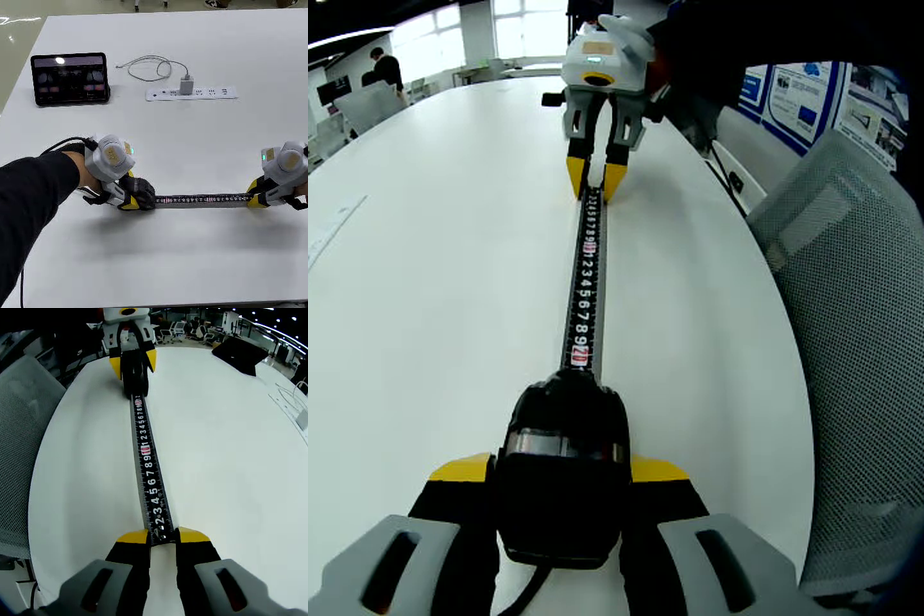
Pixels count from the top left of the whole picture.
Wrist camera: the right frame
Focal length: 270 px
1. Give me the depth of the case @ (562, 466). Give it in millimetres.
~72 millimetres
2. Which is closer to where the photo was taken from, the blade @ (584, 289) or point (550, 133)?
the blade @ (584, 289)
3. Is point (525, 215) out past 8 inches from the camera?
yep
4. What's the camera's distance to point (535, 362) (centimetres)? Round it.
~17 centimetres
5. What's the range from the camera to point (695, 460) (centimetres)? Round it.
~15 centimetres
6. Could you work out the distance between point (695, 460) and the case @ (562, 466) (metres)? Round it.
~0.12 metres
